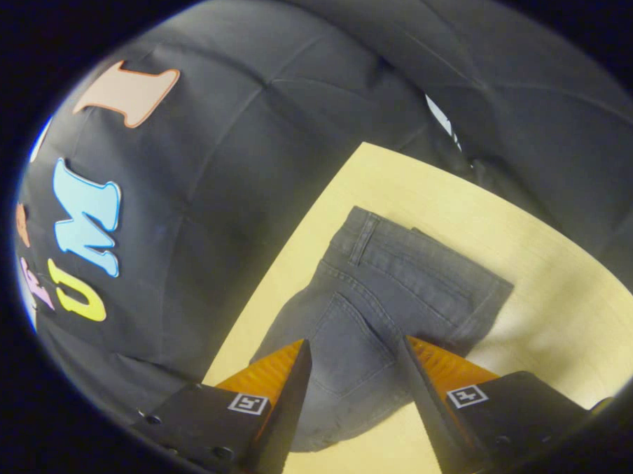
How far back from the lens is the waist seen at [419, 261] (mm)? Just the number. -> 168
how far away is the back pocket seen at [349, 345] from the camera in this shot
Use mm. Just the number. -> 191
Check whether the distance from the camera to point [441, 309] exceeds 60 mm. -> yes
